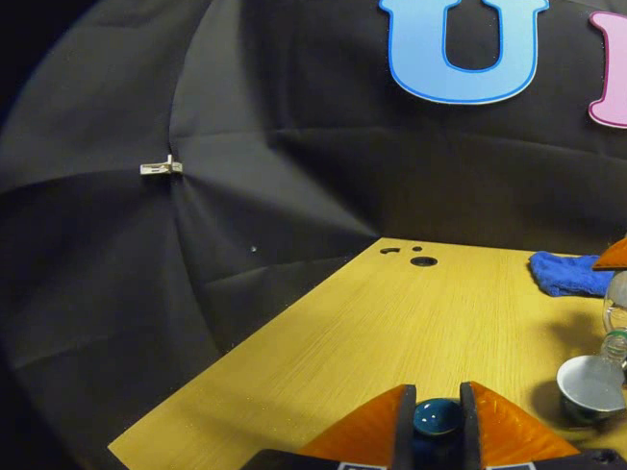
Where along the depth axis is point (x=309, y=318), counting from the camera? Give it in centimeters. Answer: approximately 39.4 centimeters
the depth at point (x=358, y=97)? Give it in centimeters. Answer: approximately 57.6 centimeters
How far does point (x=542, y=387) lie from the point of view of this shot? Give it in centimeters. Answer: approximately 19.1 centimeters
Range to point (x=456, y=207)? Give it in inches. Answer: approximately 23.2 inches
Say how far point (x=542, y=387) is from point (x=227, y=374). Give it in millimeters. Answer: approximately 314 millimeters
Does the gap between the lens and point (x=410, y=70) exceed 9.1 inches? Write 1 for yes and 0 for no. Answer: 1
